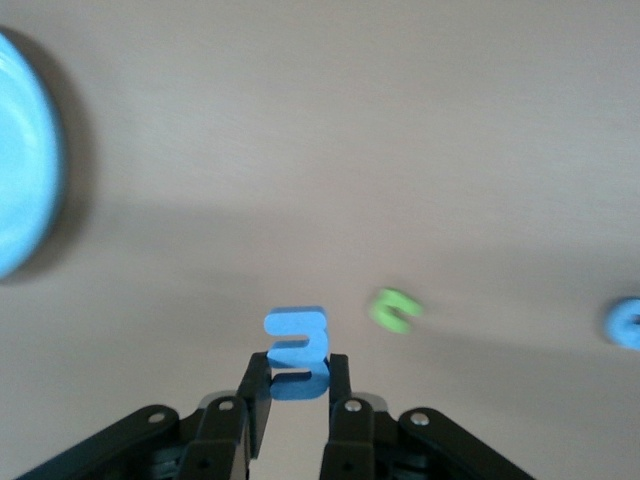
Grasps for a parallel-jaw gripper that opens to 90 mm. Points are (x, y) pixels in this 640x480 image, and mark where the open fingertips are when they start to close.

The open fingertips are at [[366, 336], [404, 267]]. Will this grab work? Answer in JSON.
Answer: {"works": true}

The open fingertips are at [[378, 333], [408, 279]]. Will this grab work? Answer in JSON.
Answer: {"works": true}

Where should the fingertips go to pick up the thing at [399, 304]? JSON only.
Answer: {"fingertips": [[374, 351], [417, 263]]}

